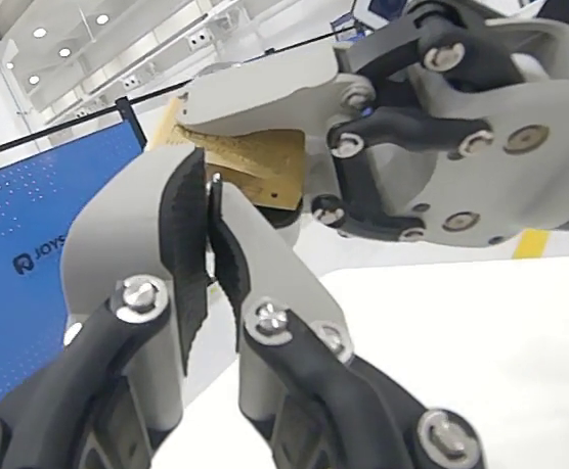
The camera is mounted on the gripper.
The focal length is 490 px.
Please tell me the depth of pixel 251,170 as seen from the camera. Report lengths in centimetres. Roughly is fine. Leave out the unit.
15

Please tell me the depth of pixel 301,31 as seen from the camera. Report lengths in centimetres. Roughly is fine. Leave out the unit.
620

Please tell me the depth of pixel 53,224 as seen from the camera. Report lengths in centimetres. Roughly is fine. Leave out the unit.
205

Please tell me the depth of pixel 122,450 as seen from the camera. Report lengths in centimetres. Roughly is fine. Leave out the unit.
9

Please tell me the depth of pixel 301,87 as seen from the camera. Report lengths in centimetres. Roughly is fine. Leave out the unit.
15

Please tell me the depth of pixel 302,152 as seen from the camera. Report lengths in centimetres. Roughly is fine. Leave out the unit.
16

